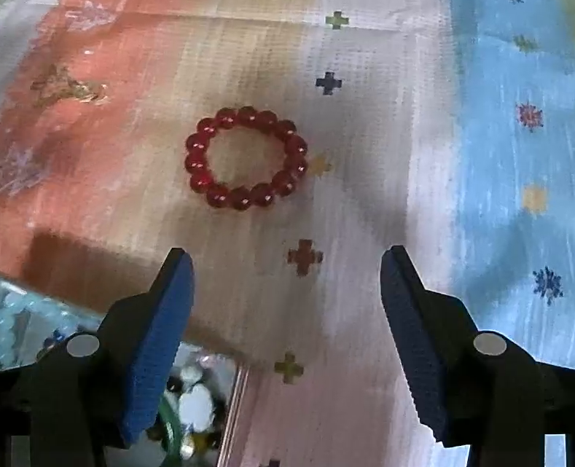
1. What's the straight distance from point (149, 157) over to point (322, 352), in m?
0.149
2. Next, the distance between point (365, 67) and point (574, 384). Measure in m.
0.241
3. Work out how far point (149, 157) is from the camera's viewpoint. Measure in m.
0.257
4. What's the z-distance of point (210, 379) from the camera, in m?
0.212
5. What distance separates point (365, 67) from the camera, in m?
0.270
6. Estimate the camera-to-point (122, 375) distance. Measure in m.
0.078
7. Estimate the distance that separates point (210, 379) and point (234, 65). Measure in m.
0.193
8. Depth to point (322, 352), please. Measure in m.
0.218
